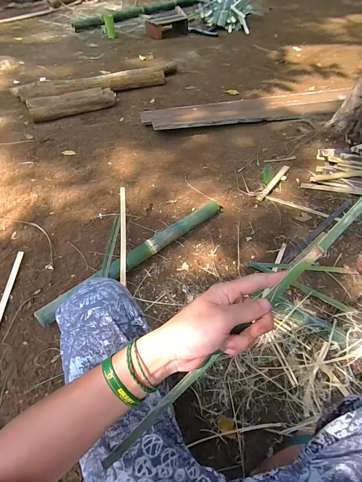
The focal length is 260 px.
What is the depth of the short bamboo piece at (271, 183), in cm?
112.6
